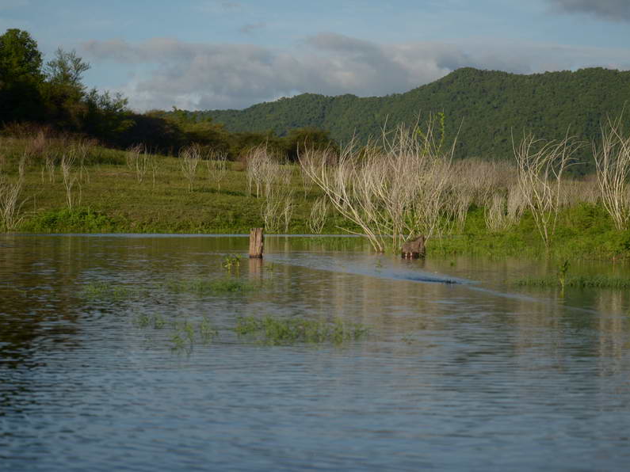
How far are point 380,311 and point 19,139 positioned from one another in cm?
6283

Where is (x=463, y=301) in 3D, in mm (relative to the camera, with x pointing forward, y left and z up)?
(17941, -3047, -1344)

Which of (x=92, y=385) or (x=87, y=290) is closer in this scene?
(x=92, y=385)

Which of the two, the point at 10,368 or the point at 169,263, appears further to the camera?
the point at 169,263

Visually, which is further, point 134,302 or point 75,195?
point 75,195

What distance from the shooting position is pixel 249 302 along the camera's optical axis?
17349mm

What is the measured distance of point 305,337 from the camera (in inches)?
506

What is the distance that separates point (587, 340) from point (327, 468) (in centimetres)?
730

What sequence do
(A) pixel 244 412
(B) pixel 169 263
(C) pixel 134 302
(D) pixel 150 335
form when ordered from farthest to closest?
(B) pixel 169 263, (C) pixel 134 302, (D) pixel 150 335, (A) pixel 244 412

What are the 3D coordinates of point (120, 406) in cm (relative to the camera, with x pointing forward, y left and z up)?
(843, 187, -165)

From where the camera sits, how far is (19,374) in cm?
992

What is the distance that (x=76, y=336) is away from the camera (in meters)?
12.7

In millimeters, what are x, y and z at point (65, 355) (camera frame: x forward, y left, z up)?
(11216, 3202, -1530)

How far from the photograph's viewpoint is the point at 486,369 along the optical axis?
10.4 m

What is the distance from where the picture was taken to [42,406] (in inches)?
330

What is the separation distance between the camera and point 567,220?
127ft

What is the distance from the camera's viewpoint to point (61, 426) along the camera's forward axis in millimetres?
7689

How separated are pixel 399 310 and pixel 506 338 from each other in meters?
3.76

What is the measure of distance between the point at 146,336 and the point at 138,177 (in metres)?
56.6

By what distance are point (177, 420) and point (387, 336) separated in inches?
224

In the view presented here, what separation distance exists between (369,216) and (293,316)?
1655 cm

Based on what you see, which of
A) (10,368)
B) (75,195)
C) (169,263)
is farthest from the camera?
(75,195)

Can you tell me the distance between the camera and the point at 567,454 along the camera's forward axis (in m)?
6.93
